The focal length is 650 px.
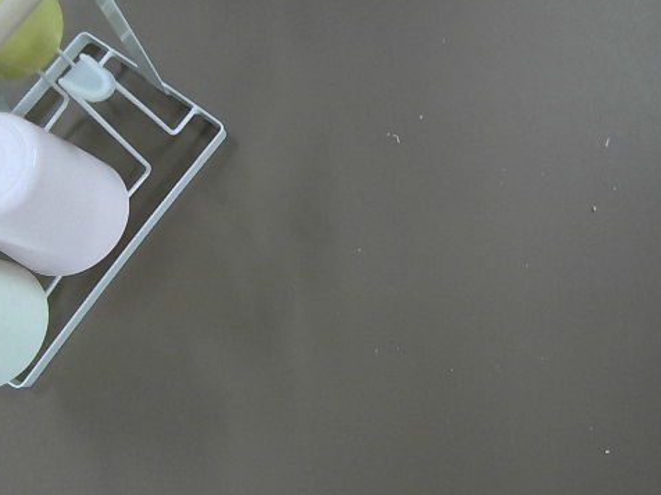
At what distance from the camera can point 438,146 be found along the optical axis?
48.7 centimetres

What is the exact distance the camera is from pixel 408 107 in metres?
0.493

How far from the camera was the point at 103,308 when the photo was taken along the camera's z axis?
0.461 m

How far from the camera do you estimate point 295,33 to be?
0.502 metres

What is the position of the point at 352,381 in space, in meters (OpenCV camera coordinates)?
(0.015, 0.094, 0.454)

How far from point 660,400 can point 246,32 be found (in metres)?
0.412

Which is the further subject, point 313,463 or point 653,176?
point 653,176

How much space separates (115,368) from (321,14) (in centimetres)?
30.5

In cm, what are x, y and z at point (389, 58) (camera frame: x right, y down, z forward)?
(4.6, -14.7, 50.0)

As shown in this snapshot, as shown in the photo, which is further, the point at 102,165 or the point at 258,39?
the point at 258,39

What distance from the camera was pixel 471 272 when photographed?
46.9 cm

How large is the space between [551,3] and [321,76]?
19.8 centimetres

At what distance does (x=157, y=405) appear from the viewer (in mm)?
449

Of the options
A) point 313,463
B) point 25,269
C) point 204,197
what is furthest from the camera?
point 204,197

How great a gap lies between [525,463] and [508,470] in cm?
1.3

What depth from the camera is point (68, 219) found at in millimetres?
342

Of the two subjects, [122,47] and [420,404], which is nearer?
[420,404]

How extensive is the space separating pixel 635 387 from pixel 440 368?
0.465 feet

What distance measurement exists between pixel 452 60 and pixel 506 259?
163mm

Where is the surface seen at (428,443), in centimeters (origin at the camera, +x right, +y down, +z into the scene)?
(6.8, 13.6, 44.7)

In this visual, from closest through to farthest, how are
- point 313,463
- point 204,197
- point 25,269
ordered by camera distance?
point 25,269 → point 313,463 → point 204,197

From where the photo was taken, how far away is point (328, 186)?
1.575ft

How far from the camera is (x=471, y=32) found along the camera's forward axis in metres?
0.505
